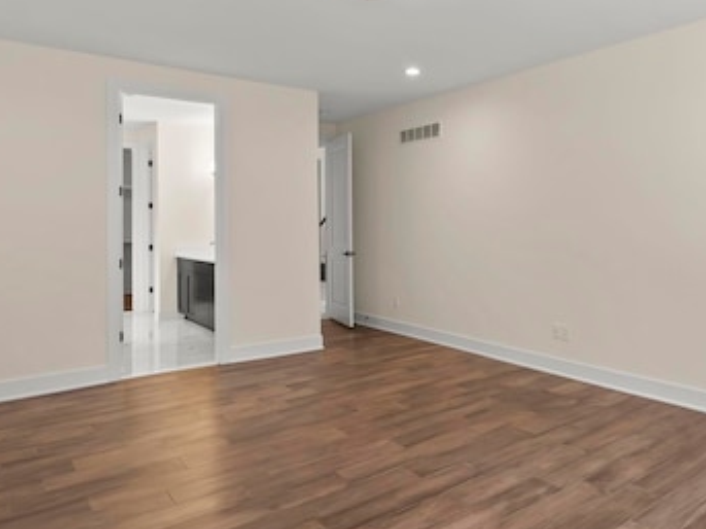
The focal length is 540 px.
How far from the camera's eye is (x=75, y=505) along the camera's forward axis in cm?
296

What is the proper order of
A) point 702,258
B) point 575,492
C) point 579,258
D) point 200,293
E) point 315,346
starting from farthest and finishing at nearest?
1. point 200,293
2. point 315,346
3. point 579,258
4. point 702,258
5. point 575,492

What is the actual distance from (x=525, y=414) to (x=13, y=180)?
168 inches

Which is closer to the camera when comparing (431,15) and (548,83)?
(431,15)

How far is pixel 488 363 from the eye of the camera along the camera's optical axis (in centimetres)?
508

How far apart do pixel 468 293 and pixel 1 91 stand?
427 centimetres

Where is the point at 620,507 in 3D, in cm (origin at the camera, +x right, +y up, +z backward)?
(125, -113, -237)

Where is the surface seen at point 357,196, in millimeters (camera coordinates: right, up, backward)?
(144, 934, -7396)

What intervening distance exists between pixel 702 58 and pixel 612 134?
2.85 feet

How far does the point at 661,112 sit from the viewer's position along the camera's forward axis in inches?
141

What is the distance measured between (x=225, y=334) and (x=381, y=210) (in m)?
2.46

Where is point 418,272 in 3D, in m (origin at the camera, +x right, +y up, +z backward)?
(0.84, -0.08, -6.33)

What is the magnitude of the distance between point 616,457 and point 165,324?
6.35 meters

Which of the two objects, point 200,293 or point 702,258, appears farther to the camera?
point 200,293

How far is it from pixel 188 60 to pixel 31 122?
1.26 m

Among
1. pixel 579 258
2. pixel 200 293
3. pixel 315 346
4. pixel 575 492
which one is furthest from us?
pixel 200 293

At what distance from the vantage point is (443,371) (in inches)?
191

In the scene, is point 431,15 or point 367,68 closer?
point 431,15

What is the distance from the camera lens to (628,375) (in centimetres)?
394

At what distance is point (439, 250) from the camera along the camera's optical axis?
5973mm

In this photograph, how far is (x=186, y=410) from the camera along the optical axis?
14.0 ft

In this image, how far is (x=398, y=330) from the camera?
22.1 ft

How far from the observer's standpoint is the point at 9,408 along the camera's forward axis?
462 cm
